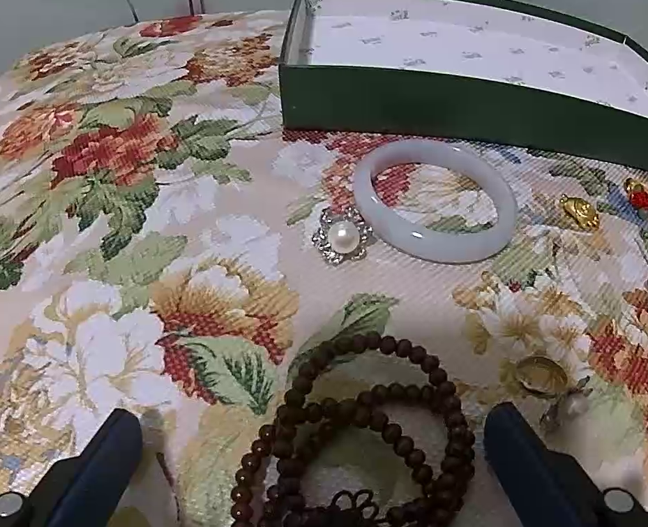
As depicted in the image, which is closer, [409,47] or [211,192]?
[211,192]

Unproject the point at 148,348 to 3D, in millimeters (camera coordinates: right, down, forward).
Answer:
(-56, 27, 127)

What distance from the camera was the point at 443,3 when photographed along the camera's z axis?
319 millimetres

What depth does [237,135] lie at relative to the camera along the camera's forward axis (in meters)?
0.204

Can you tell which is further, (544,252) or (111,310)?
(544,252)

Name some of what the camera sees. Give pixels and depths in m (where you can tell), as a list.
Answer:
- floral-clothed table (44, 272): 0.148 m
- open green box (483, 105): 0.186 m
- white bangle (434, 202)

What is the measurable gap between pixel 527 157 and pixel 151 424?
0.206 meters

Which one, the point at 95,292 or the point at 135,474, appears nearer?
the point at 135,474

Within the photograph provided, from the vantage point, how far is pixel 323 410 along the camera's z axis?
0.357ft

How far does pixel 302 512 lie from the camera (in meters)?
0.090

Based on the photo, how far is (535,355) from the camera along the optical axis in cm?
12.7

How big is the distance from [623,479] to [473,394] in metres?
0.061

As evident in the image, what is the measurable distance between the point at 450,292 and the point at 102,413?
0.121 m

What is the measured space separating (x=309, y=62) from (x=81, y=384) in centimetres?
23.1

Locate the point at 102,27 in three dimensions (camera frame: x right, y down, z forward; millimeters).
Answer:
(-255, -281, 395)

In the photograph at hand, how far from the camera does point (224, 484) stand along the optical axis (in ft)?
0.330

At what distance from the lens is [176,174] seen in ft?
0.603

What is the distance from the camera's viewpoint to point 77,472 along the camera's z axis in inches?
2.83
